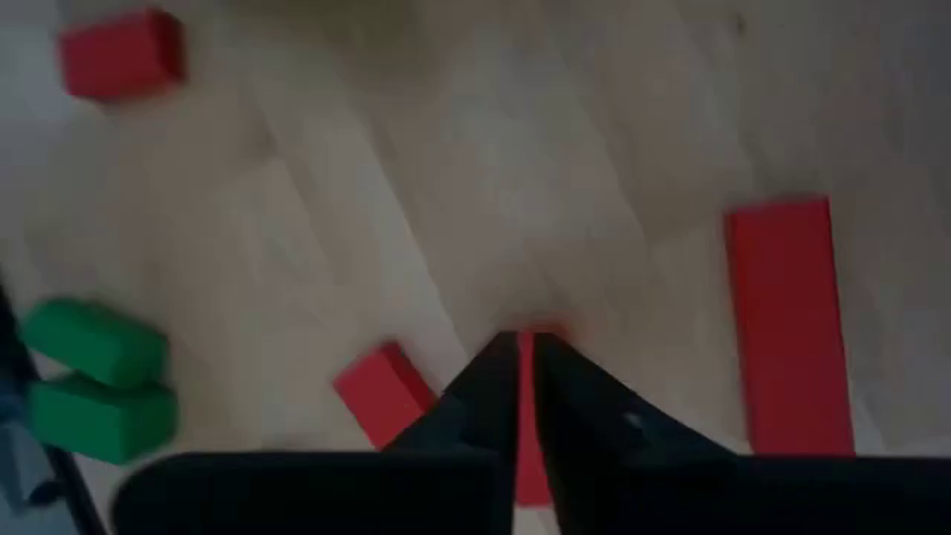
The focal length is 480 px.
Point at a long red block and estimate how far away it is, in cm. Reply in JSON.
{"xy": [381, 387], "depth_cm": 19.8}
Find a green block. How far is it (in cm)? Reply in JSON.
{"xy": [100, 342], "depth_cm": 22.5}
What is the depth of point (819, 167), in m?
0.166
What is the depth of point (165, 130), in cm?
23.5
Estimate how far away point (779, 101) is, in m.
0.168
